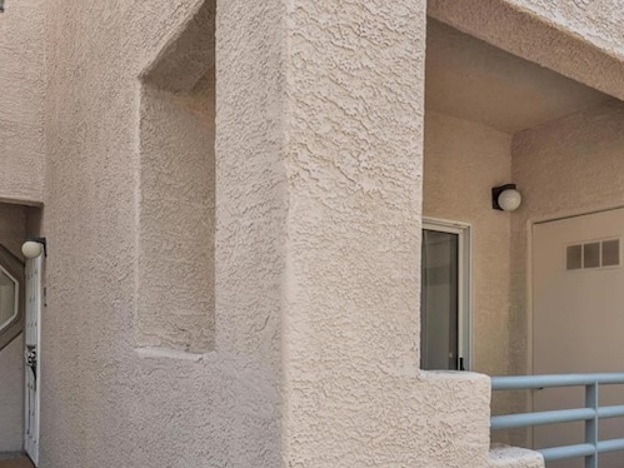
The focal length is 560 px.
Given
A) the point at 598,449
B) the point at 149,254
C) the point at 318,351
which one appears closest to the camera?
the point at 318,351

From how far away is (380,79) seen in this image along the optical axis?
8.28 ft

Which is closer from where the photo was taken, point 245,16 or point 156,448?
point 245,16

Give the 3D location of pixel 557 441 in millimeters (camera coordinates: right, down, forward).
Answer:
(2340, 1979, 5031)

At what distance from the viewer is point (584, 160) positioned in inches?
200

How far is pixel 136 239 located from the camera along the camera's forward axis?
3.85 metres

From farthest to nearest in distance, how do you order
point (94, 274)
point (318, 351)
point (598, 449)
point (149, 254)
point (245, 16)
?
point (94, 274) > point (149, 254) > point (598, 449) > point (245, 16) > point (318, 351)

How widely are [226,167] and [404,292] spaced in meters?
1.03

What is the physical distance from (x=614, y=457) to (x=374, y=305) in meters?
3.59

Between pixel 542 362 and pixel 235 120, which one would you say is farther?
pixel 542 362

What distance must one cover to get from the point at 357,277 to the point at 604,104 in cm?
373

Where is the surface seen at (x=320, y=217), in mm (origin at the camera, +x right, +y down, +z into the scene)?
(40, -58, 2301)

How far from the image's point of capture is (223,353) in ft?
8.70

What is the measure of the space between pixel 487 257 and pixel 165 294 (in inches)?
130

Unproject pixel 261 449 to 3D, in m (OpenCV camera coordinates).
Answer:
(-0.21, 0.91, 2.25)

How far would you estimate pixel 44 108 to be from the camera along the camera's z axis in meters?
7.02

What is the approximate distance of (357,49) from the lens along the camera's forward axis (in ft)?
8.12

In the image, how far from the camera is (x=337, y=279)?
231 cm

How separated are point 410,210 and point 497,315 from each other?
11.5ft

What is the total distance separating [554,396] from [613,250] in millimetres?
1464

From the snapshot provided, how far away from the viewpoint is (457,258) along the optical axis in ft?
18.4

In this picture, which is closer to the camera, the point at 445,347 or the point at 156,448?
the point at 156,448

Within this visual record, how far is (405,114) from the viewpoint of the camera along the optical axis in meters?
2.57
